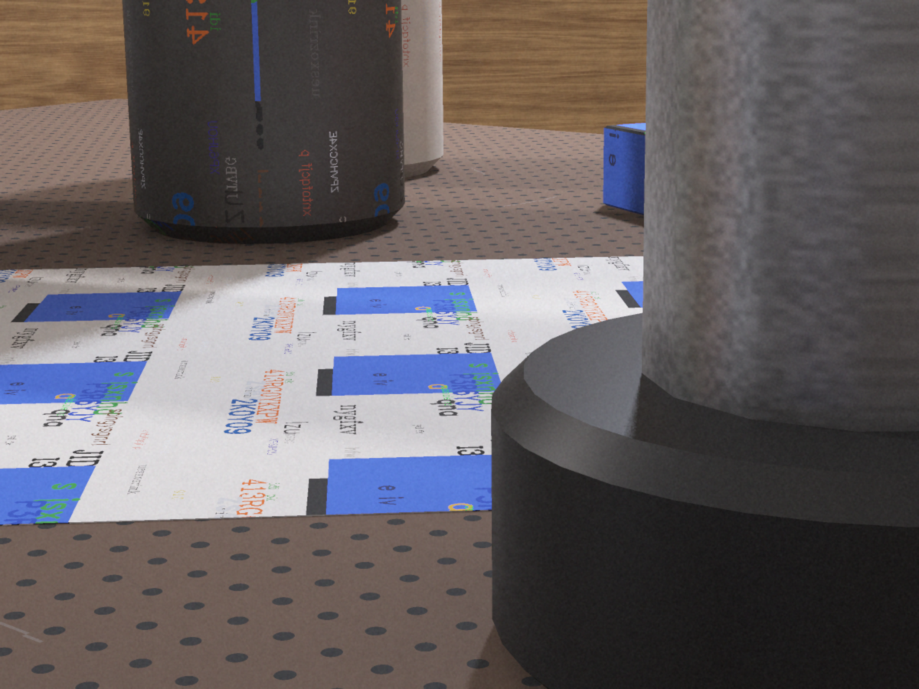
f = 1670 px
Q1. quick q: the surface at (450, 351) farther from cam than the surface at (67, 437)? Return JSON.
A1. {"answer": true}

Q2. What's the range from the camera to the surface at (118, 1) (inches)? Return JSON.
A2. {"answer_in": 107.0}

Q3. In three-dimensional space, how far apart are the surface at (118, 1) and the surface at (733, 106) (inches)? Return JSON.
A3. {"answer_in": 104.7}

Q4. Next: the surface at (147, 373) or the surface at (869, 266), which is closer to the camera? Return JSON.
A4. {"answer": "surface at (869, 266)"}

